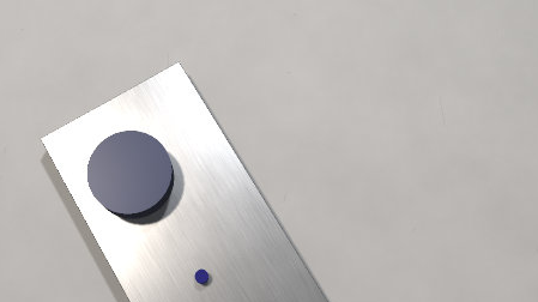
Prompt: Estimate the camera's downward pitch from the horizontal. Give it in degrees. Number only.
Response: 76

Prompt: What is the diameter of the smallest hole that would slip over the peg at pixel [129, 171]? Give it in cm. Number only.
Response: 5.2

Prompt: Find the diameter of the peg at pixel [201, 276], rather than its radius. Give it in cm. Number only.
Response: 0.8

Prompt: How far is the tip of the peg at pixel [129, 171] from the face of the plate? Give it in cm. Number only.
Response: 2.1

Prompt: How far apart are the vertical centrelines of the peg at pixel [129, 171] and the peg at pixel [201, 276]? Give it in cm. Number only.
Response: 7.6

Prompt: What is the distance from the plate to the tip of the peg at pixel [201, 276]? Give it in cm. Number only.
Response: 0.7

